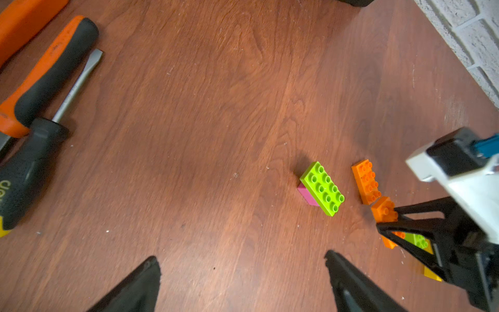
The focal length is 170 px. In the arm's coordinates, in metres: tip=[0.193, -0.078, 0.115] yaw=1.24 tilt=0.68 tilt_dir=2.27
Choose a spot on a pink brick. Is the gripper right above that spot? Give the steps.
Pink brick: pixel (302, 189)
Where the gripper would land: (208, 219)
Offset right in the image ~ 0.121 m
Offset up in the image ~ 0.029 m
Image right, in the arm's axes = (cos(yaw), sin(yaw)) = (cos(1.24), sin(1.24)) = (0.325, 0.946)
Image up, in the arm's axes = (-sin(yaw), cos(yaw)) = (-0.946, 0.325)
Move = offset right * image right + offset up * image up = 0.121 * (0.325, 0.946) + 0.029 * (-0.946, 0.325) = (0.012, 0.124) m
New position = tip + move = (0.193, -0.078) + (0.012, 0.124) = (0.205, 0.046) m
Distance to move = sqrt(0.012**2 + 0.124**2) = 0.125 m
Lined up (within 0.02 m)? 0.125 >= 0.02, so no
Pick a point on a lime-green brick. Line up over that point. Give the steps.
Lime-green brick: pixel (316, 180)
Where the gripper would land: (208, 219)
Offset right in the image ~ 0.129 m
Offset up in the image ~ 0.040 m
Image right, in the arm's axes = (cos(yaw), sin(yaw)) = (cos(1.24), sin(1.24)) = (0.325, 0.946)
Image up, in the arm's axes = (-sin(yaw), cos(yaw)) = (-0.946, 0.325)
Move = offset right * image right + offset up * image up = 0.129 * (0.325, 0.946) + 0.040 * (-0.946, 0.325) = (0.004, 0.135) m
New position = tip + move = (0.193, -0.078) + (0.004, 0.135) = (0.197, 0.057) m
Distance to move = sqrt(0.004**2 + 0.135**2) = 0.135 m
Lined up to begin with (within 0.02 m)? 0.135 >= 0.02, so no
